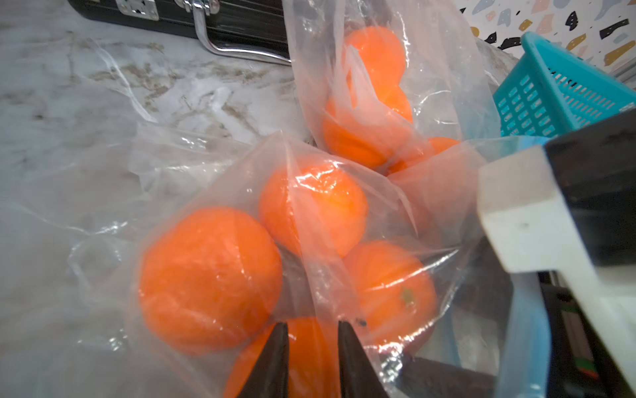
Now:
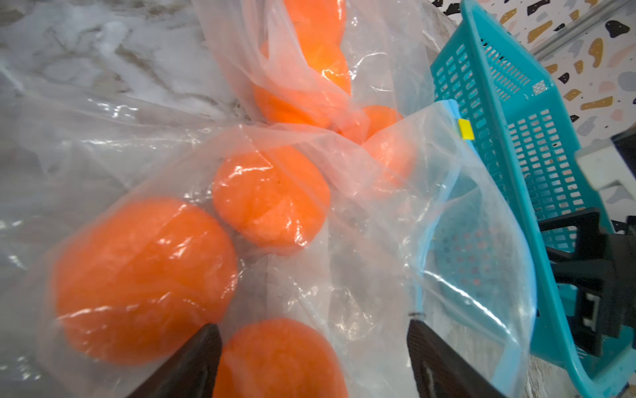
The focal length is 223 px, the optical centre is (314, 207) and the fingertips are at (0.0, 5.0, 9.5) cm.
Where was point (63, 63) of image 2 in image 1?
[189, 119]
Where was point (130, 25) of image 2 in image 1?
[232, 88]
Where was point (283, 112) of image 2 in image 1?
[354, 145]
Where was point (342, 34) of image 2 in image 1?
[408, 79]
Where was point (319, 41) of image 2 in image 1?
[387, 86]
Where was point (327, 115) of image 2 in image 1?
[392, 147]
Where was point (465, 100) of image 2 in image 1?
[535, 128]
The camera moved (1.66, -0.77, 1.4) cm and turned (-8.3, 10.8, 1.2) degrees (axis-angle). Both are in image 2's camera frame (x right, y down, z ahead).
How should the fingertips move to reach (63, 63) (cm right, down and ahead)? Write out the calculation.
Same point in image 1: (189, 119)
Lens distortion: small
Without the rotation = (189, 119) rotated by (8.3, -10.8, -1.2) degrees = (110, 66)
Disparity in x = 110 − 63 = 47 px
Pixels from centre = 110 − 314 = -204 px
Depth = (focal length × move right − pixels from centre × move ahead) ÷ disparity = (223 × 1.66 − (-204) × 1.4) ÷ 47 = (370.18 − (-285.6)) ÷ 47 = 655.78 ÷ 47 = 14.0 cm
Right of the camera ≈ -15.7 cm
Down from the camera ≈ -8.5 cm
From the fingertips = (right, down, depth) − fingertips = (-15.7, -8.5, 14.0) − (0.0, 5.0, 9.5) = (-15.7, -13.5, 4.5) cm
Between the fingers? no
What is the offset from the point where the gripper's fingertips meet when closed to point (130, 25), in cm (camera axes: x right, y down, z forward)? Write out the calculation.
Same point in image 1: (232, 88)
Lens distortion: small
Without the rotation = (232, 88) rotated by (8.3, -10.8, -1.2) degrees = (165, 30)
Disparity in x = 165 − 130 = 35 px
Pixels from centre = 165 − 314 = -149 px
Depth = (focal length × move right − pixels from centre × move ahead) ÷ disparity = (223 × 1.66 − (-149) × 1.4) ÷ 35 = (370.18 − (-208.6)) ÷ 35 = 578.78 ÷ 35 = 16.5 cm
Right of the camera ≈ -13.6 cm
Down from the camera ≈ -12.6 cm
From the fingertips = (right, down, depth) − fingertips = (-13.6, -12.6, 16.5) − (0.0, 5.0, 9.5) = (-13.6, -17.6, 7.0) cm
Between the fingers? no
